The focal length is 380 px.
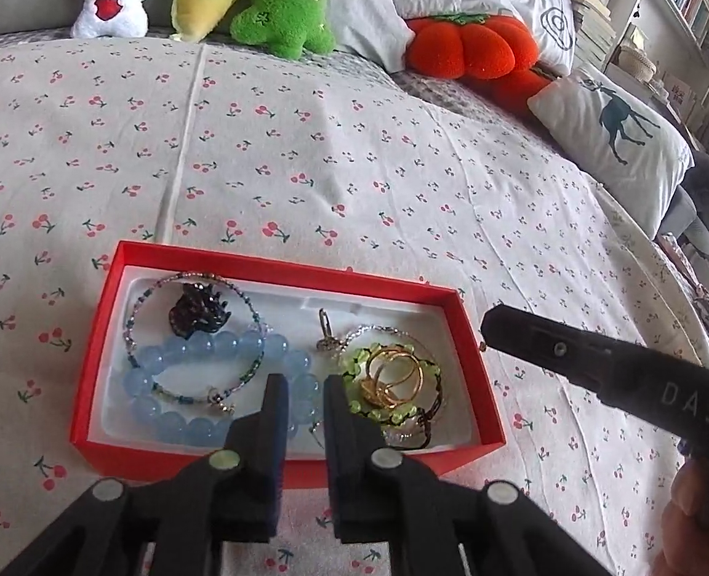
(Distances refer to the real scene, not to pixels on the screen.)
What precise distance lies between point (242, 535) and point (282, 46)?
1.746ft

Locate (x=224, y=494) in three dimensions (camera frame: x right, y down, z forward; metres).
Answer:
(-0.026, 0.043, 0.067)

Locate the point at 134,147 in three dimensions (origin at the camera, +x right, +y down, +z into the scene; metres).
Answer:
(-0.159, -0.106, 0.232)

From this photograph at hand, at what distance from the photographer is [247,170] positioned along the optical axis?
0.261m

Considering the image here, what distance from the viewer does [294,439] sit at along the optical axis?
0.128 metres

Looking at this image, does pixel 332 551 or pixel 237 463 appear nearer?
pixel 237 463

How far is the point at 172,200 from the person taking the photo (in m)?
0.216

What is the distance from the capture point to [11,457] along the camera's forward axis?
0.307 feet

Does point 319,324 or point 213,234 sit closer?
point 319,324

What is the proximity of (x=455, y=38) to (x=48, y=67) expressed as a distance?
0.659m

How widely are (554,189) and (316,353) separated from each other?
0.427 meters

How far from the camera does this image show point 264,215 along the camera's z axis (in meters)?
0.236

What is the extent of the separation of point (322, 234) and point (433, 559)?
0.213 meters

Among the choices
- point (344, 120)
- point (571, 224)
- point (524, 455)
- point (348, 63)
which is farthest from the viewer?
point (348, 63)

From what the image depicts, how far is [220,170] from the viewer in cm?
25.1

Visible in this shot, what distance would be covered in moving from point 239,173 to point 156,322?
0.157m

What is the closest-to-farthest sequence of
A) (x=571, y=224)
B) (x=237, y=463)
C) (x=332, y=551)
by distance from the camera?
(x=237, y=463) < (x=332, y=551) < (x=571, y=224)

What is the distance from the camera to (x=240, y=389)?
0.442 ft

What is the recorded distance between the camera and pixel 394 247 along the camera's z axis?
0.875 feet

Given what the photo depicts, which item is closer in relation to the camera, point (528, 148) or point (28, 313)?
point (28, 313)

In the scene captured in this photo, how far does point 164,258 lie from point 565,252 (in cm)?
41.6

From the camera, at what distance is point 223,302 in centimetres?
14.5

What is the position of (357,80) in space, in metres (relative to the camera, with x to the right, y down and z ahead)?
(0.010, -0.233, 0.384)
